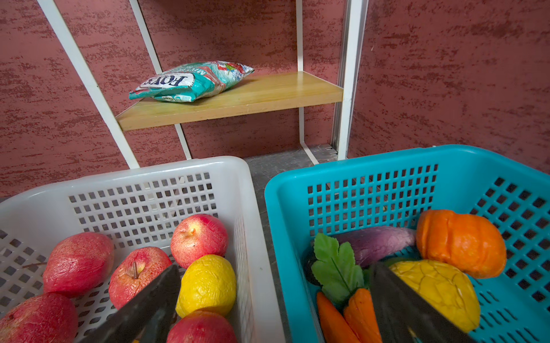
the yellow lemon at (206, 284) distance from lens (centimetres):
16.6
the carrot at (360, 315) z-depth (centimetres):
16.4
the surface at (472, 124) vs the surface at (168, 307) nearer:
surface at (168, 307)
the surface at (195, 59) depth (from camera) (centimetres):
37.6
extra depth of the surface at (304, 58) over the surface at (441, 299) (centimetres):
26.1
